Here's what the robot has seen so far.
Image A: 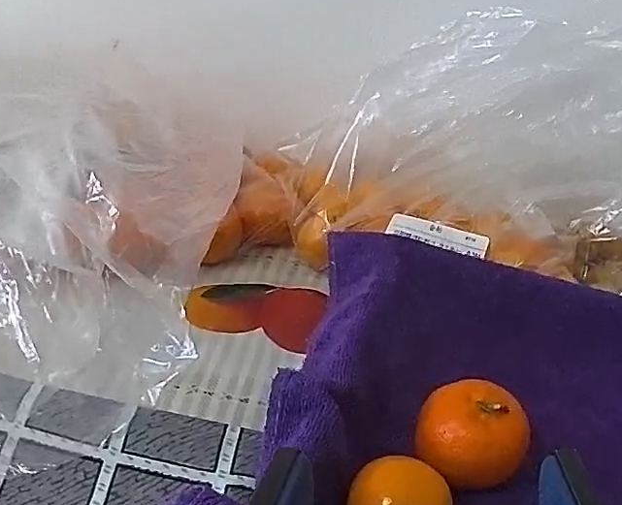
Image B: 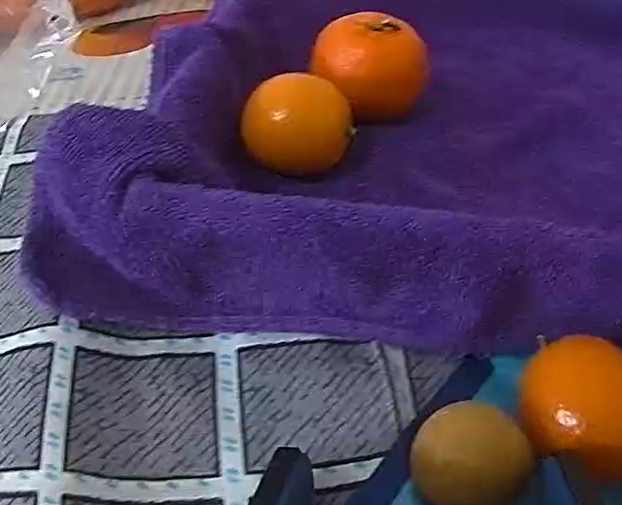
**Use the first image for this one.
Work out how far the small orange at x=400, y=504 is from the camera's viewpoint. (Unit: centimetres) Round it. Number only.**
17

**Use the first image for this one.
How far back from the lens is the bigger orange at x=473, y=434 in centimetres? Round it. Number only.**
19

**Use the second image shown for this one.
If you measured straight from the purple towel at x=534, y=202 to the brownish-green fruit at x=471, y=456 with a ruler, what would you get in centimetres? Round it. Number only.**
10

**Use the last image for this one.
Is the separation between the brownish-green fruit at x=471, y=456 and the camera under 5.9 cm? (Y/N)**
N.

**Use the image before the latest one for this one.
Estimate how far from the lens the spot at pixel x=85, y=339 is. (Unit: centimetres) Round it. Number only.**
24

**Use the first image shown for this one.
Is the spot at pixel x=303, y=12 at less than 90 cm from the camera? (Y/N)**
Y.

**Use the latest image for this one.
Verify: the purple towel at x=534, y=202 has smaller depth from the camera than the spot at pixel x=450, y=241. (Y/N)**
N.

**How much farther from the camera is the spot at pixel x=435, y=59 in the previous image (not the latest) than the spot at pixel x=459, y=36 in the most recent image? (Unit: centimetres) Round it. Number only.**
6

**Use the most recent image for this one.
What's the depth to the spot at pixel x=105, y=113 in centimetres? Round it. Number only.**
14

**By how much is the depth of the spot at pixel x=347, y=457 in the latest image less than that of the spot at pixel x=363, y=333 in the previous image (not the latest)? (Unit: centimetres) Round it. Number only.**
11

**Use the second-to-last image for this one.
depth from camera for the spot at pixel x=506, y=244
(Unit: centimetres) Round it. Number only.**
31

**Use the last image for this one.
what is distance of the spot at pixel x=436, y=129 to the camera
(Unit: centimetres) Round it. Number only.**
21

